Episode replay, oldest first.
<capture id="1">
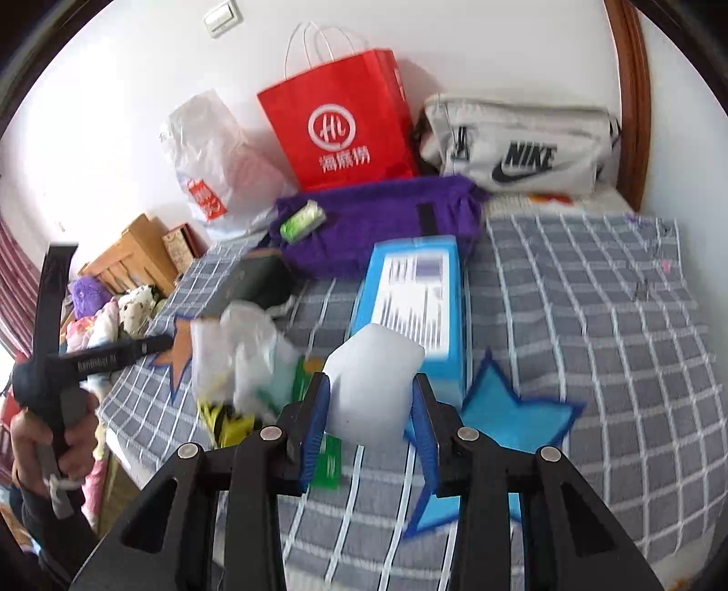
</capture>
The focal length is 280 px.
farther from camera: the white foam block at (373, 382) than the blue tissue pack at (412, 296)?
No.
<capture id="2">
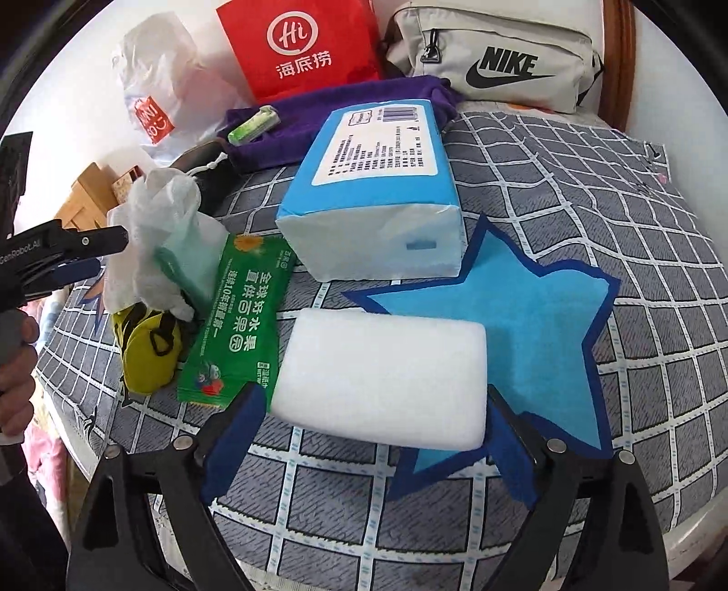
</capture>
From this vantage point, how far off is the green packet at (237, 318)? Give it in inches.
Roughly 6.0 inches.
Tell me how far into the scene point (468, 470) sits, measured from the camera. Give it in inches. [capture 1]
Roughly 2.4 inches.
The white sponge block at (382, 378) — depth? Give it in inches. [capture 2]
Roughly 3.9 inches.
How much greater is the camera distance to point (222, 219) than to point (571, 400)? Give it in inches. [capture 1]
Roughly 12.6 inches.
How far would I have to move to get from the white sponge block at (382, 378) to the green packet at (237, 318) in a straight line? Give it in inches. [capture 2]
Roughly 3.9 inches.
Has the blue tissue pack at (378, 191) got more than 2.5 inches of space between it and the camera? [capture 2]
Yes.
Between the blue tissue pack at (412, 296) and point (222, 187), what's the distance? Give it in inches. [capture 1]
Roughly 16.8 inches.
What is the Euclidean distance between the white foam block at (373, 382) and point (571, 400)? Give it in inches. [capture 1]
Roughly 7.1 inches.
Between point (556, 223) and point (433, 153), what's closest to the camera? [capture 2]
Point (433, 153).
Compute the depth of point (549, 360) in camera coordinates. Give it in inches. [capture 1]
Roughly 8.1 inches.
